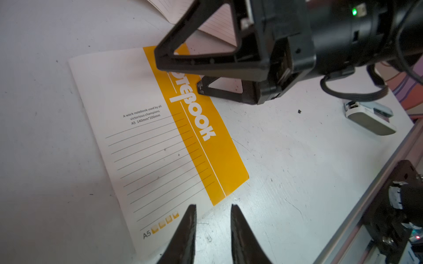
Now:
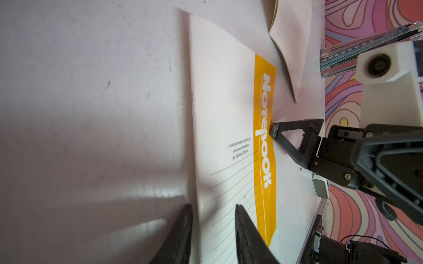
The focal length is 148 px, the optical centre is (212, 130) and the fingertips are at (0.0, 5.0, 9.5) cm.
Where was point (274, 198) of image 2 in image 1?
[230, 148]
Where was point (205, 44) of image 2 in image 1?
[84, 67]
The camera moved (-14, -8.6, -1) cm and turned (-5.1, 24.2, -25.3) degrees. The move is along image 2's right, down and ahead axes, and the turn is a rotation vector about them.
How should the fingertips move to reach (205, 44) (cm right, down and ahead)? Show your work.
Match in image 1: (84, 67)
Lens distortion: small
Without the rotation = (84, 67) rotated by (5.1, -24.2, 25.3) degrees = (-29, -111)
Disparity in x = -29 - 205 = -234 px
Pixels from centre = -29 - 212 = -241 px
Depth = (focal length · move right - pixels from centre · move ahead) / disparity = (148 · (-14) - (-241) · (-1)) / (-234) = (-2072 - 241) / (-234) = -2313 / (-234) = 9.9 cm
Right of the camera ≈ -0.5 cm
Down from the camera ≈ -5.4 cm
Offset = (right, down, depth) - fingertips = (-0.5, -5.4, 9.9) - (0.0, 5.0, 9.5) = (-0.5, -10.4, 0.4) cm
Is that point where the fingertips would close? no
